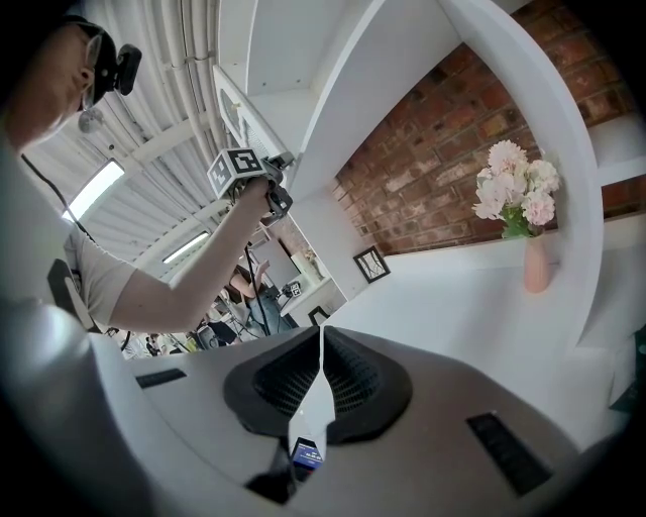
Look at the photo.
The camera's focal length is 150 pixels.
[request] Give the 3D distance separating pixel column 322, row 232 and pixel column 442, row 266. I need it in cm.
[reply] 47.9 cm.
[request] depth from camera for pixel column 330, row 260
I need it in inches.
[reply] 26.1 in.
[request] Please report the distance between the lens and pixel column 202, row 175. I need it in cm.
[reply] 186.9 cm.
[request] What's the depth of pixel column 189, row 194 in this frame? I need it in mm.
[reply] 2002 mm.
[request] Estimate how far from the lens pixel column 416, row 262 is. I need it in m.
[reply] 0.524 m.
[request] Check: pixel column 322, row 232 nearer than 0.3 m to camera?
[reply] Nope.
